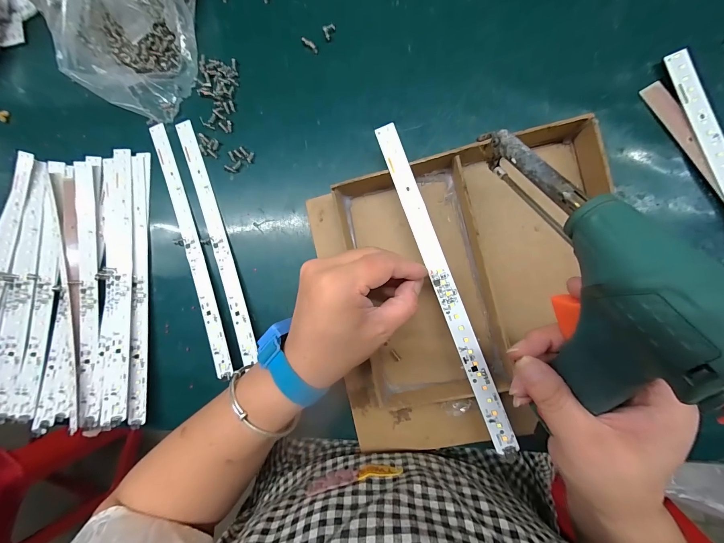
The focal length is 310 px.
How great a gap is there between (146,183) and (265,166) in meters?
0.14

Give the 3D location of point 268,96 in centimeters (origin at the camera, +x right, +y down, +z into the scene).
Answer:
(-9.9, -18.6, 32.6)

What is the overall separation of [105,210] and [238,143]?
17.3cm

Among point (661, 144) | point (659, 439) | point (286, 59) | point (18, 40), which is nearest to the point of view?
point (659, 439)

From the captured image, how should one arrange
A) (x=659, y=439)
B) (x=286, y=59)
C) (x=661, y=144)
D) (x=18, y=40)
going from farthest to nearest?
(x=18, y=40) → (x=286, y=59) → (x=661, y=144) → (x=659, y=439)

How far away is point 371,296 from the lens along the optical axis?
10.22 inches

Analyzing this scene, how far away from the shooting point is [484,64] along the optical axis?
292 millimetres

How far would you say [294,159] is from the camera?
1.047 ft

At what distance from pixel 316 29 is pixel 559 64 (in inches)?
9.42

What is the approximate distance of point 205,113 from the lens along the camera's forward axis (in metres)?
0.34

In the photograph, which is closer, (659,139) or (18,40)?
(659,139)

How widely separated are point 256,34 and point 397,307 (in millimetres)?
330

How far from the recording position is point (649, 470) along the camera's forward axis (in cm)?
16.2

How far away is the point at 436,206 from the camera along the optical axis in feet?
0.97

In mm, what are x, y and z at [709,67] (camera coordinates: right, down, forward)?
(301, -177, 267)

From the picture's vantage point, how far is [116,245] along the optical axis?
0.34 meters

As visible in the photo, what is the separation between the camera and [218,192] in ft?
1.09

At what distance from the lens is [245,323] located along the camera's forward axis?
0.31 metres

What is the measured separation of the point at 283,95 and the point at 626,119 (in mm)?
325

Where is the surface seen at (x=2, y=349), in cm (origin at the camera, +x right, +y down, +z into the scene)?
(-40.4, 8.8, 34.7)

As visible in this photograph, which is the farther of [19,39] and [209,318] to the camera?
[19,39]

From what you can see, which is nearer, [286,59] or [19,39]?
[286,59]

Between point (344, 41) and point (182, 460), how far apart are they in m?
0.41
